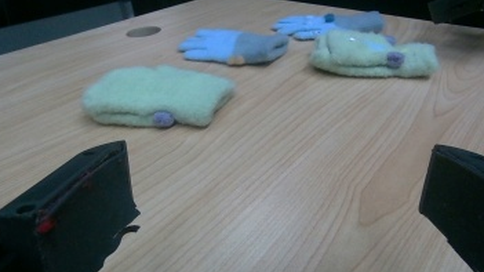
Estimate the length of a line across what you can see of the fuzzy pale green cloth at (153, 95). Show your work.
Real span ≈ 11.5 cm
Edges: (83, 95), (230, 95)
Span in the image = 230 - 83 = 147 px
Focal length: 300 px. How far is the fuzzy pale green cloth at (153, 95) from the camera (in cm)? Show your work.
Depth = focal length * real span / span in the image = 300 * 11.5 / 147 = 23.5 cm
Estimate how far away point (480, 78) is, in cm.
27.2
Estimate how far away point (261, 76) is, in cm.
29.3
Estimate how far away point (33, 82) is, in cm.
31.2
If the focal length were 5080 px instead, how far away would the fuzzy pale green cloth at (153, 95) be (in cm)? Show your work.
Depth = focal length * real span / span in the image = 5080 * 11.5 / 147 = 397.4 cm
